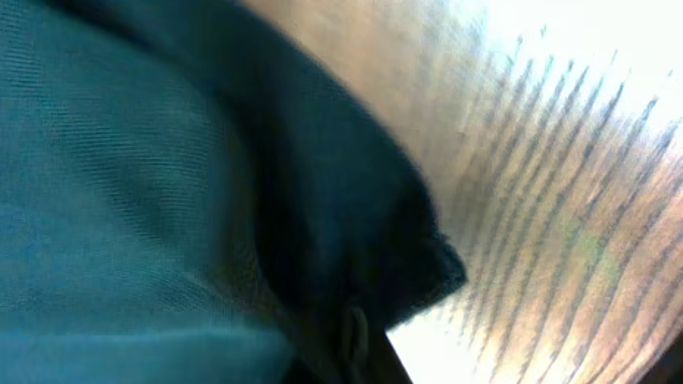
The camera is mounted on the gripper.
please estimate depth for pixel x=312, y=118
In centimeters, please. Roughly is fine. 10 centimeters
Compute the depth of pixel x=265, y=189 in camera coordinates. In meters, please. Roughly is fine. 0.11 meters
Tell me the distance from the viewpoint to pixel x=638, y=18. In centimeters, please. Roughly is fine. 9 centimeters
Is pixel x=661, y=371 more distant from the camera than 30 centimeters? No
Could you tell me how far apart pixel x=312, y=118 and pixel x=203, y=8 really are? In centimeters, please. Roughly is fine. 3 centimeters
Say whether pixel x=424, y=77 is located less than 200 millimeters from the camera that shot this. Yes
